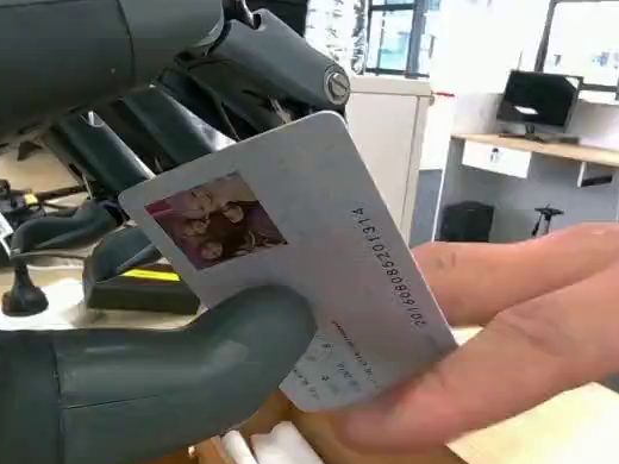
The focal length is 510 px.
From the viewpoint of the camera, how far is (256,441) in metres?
0.214

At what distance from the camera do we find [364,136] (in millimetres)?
529

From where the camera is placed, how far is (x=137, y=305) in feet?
1.616

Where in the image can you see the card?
(295, 254)

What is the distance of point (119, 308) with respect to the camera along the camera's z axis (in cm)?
48.5

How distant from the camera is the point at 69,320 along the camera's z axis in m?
0.437
